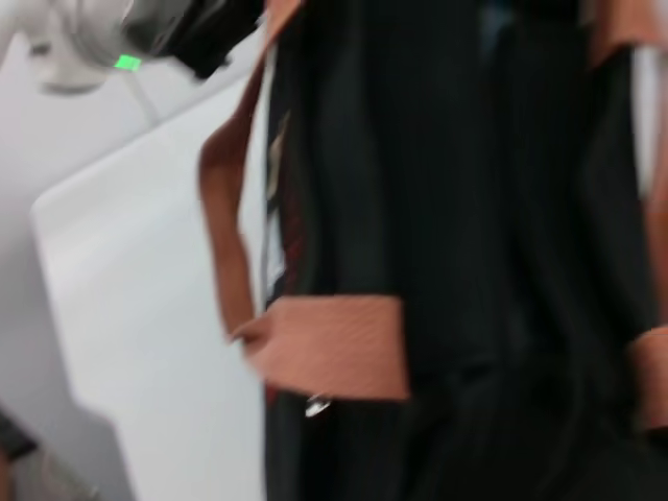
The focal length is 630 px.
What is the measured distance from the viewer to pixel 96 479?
1.095 m

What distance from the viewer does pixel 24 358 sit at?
893mm

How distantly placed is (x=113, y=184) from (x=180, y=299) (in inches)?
10.72

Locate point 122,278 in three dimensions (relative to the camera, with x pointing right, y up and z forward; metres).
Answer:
(-0.208, -0.025, 0.606)

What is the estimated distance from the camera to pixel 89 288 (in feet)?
2.008

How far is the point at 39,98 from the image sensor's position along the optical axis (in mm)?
766

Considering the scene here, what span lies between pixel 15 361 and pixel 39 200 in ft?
0.827

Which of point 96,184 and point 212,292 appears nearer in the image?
point 212,292

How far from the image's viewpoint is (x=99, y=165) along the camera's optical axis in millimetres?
808

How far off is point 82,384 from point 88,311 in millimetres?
92

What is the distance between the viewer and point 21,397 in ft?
3.086

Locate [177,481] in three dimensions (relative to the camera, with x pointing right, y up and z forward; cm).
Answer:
(-10.5, -14.8, 41.2)

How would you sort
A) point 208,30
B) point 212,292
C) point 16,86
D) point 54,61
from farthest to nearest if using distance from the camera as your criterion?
point 16,86 > point 212,292 > point 54,61 > point 208,30

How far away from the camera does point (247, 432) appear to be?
0.423 metres

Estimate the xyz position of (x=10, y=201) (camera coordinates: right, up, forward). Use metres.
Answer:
(-0.411, 0.063, 0.796)

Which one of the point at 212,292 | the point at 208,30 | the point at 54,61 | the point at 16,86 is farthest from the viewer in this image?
the point at 16,86

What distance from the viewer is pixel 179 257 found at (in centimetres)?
60.1

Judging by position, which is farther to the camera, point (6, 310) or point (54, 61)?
point (6, 310)

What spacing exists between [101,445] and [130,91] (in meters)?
0.601

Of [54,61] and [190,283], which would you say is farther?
[190,283]

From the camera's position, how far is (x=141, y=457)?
43.7 cm

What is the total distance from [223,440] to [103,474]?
794 millimetres

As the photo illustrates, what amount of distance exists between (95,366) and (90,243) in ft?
0.635
